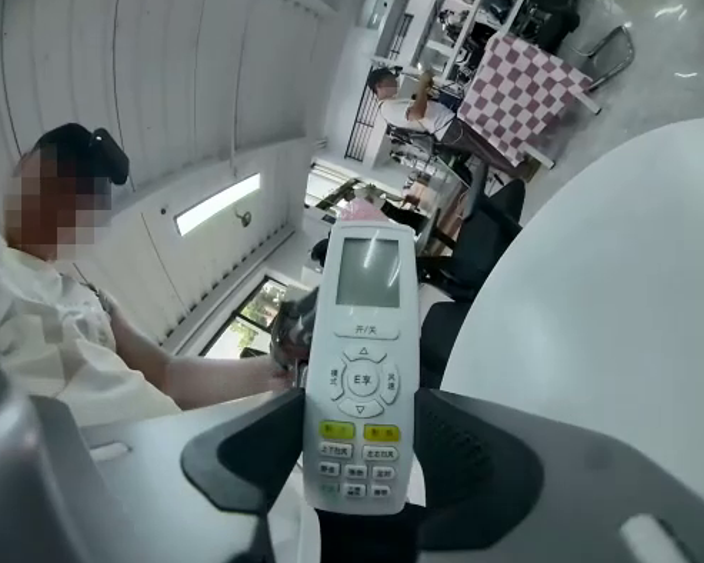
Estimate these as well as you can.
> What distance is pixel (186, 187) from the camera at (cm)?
181.1 cm
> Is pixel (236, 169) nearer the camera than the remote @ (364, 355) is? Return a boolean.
false
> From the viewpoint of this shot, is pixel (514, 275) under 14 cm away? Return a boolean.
false
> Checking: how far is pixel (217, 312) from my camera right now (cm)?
295.6 cm
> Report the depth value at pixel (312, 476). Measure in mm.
78 mm
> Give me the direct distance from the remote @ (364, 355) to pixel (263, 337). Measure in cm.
359.7 cm
